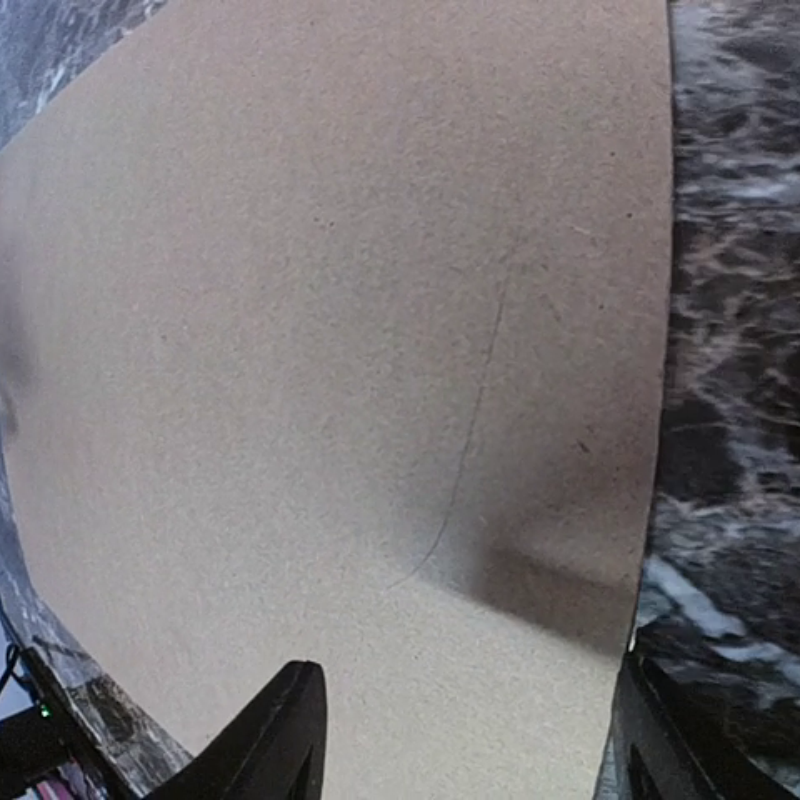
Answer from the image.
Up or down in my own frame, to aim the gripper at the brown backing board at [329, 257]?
up

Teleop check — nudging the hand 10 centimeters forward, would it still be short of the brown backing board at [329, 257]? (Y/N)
N

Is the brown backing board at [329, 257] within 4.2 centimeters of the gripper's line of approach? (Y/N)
N

